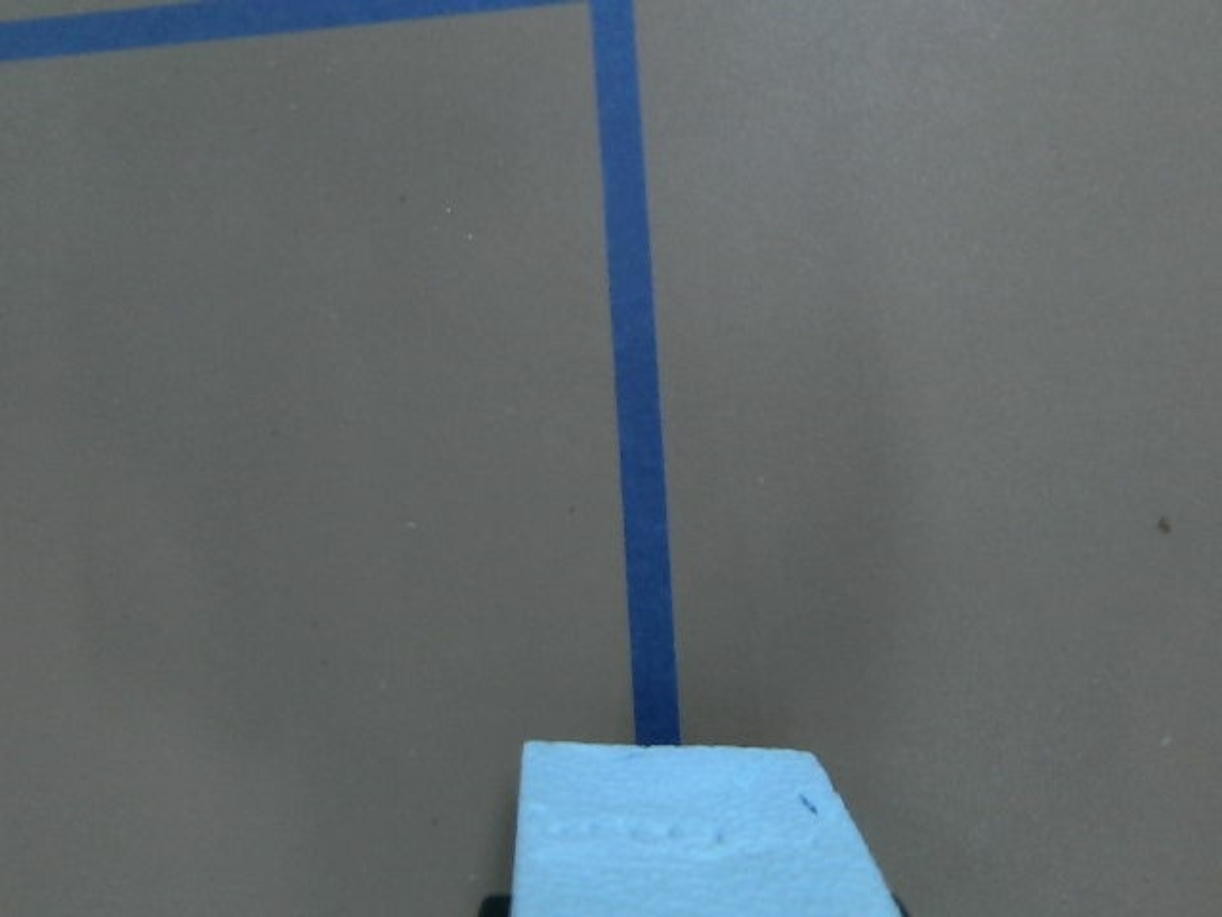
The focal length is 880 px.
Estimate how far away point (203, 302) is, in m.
0.209
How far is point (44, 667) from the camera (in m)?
0.207
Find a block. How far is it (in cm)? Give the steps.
Location: (631, 831)
Edges: (518, 830), (856, 830)
Size in the image = 856 - 518 = 338 px
True size ≈ 5.6 cm
Depth = focal length · true size / size in the image = 880 · 5.6 / 338 = 14.6 cm
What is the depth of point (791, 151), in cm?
20.2
